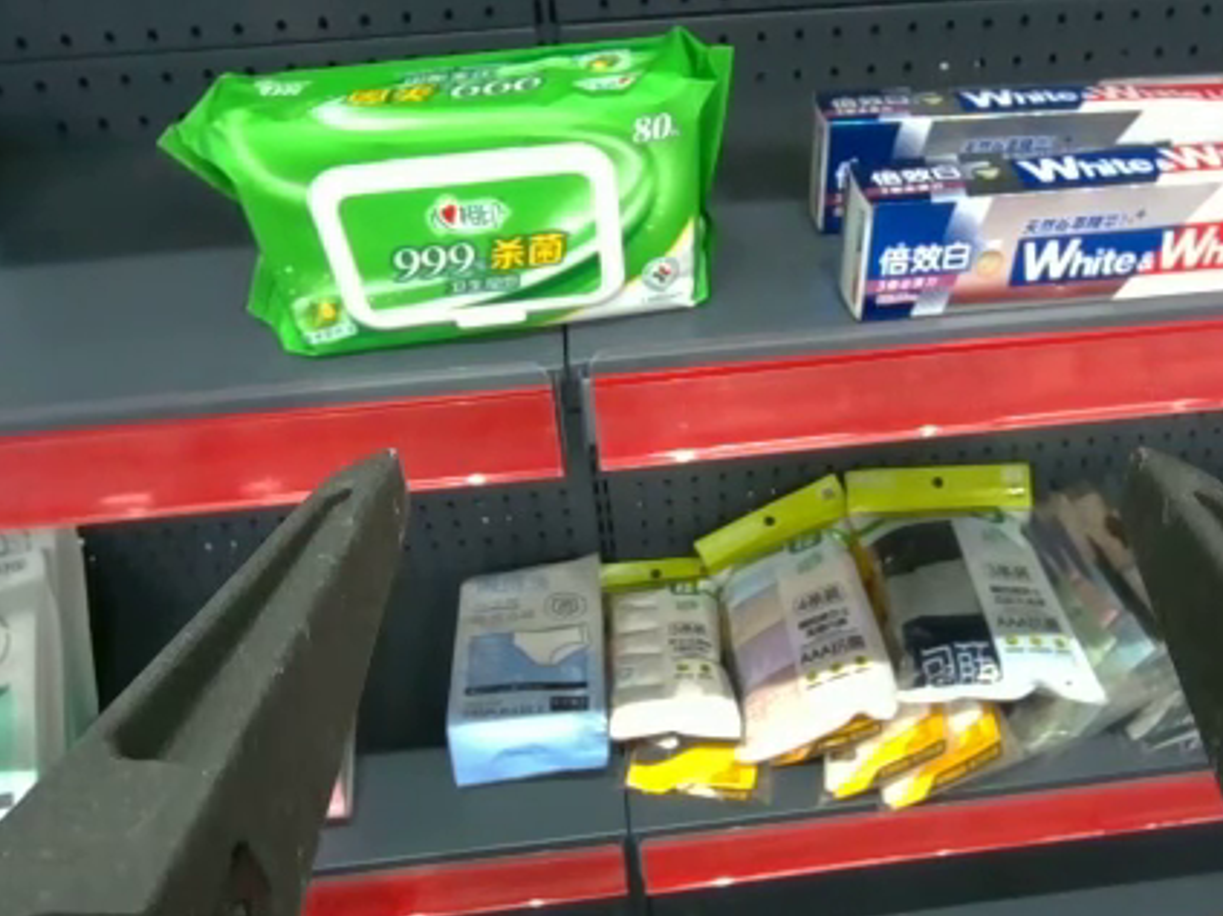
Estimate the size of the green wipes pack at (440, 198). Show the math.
Real size ≈ 18.7 cm
Edges: (249, 218), (712, 170)
Apparent size = √((712 − 249)² + (218 − 170)²) = 465 px
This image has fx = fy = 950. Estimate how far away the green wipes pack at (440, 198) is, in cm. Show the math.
Distance from the camera = focal length × real size ÷ apparent size = 950 × 18.7 ÷ 465 = 38.2 cm
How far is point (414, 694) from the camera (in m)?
0.816
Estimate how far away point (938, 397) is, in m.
0.443
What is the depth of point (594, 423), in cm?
41.6
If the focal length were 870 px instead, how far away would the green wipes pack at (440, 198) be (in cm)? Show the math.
Distance from the camera = focal length × real size ÷ apparent size = 870 × 18.7 ÷ 465 = 35.0 cm
